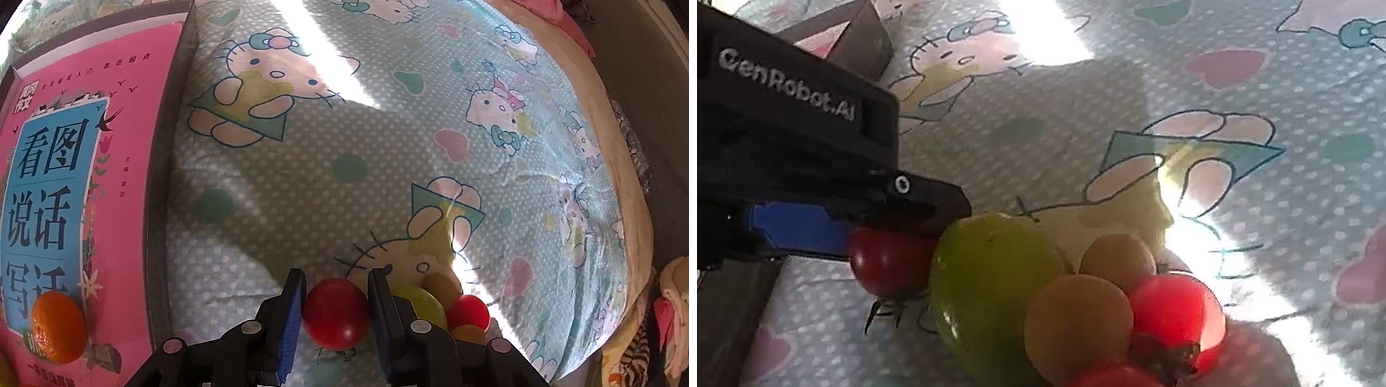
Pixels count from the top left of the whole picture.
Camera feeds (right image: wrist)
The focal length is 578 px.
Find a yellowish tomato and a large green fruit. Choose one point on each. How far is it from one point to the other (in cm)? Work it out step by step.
Yellowish tomato: pixel (1078, 326), depth ≈ 12.9 cm
Large green fruit: pixel (994, 312), depth ≈ 14.5 cm
Offset across the image ≈ 2.3 cm
Depth offset = 14.5 - 12.9 = 1.6 cm
Straight-line distance = sqrt(offset across the image^2 + depth offset^2) = sqrt(2.3^2 + 1.6^2) = 2.8 cm
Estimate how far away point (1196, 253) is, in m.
0.172
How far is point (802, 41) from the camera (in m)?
0.313
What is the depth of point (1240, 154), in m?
0.191
